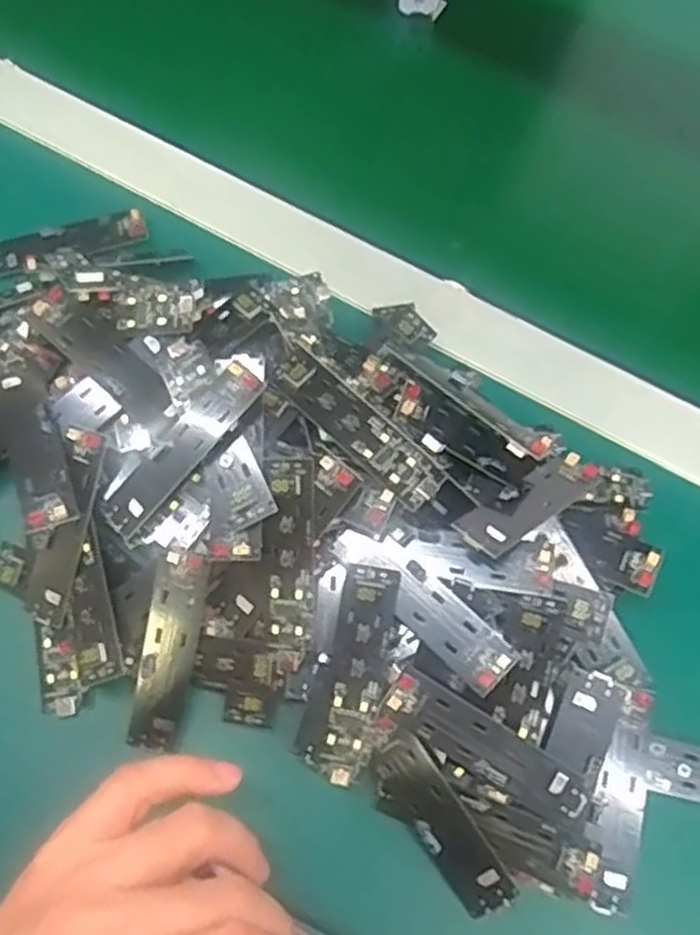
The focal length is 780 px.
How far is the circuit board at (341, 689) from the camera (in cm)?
33.1
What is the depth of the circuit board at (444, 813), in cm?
32.8
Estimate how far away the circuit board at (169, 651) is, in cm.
35.0
